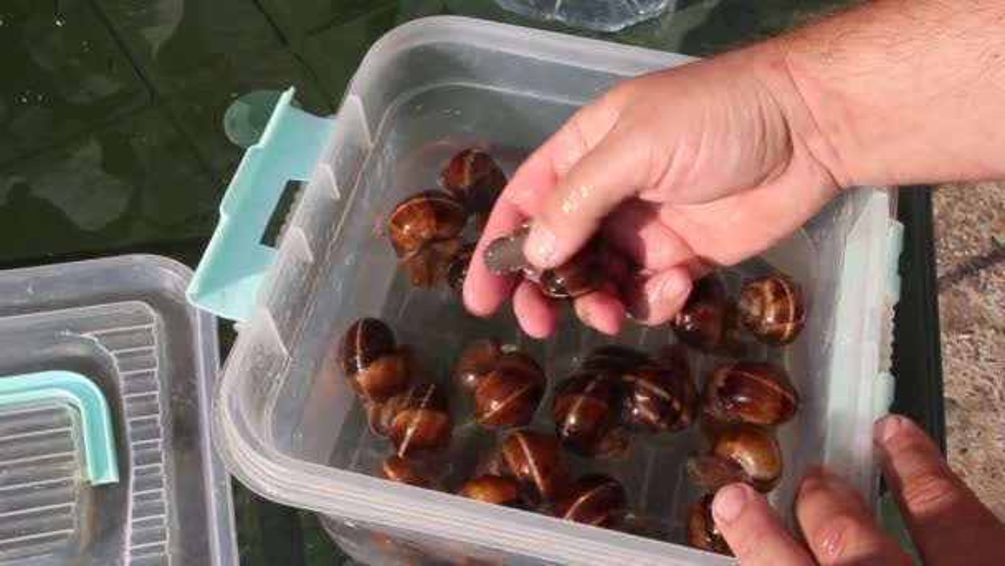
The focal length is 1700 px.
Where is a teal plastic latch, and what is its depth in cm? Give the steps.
Location: (255, 211)
Edge pixels: (210, 311), (293, 90)
Apparent size = √((293 − 210)² + (311 − 90)²) = 236 px
True size ≈ 11.0 cm
Distance = focal length × true size / apparent size = 1700 × 11.0 / 236 = 79.2 cm
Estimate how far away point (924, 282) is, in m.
0.863
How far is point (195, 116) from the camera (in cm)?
90.4
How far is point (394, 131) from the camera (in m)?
0.884
